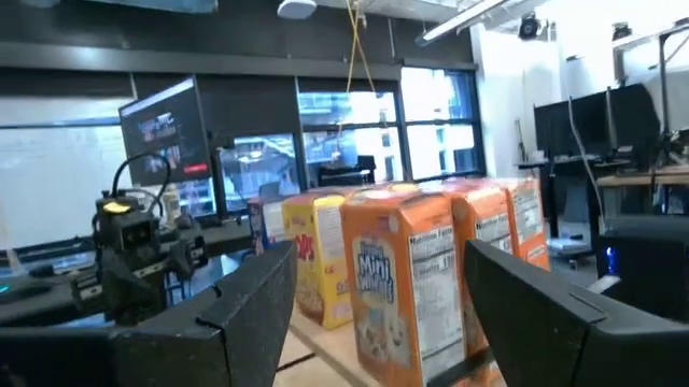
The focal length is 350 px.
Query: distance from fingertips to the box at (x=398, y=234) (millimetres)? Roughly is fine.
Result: About 89 mm from the box at (x=398, y=234).
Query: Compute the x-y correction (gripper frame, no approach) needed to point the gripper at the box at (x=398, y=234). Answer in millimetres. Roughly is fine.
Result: Move the gripper 16 mm right and 35 mm down.
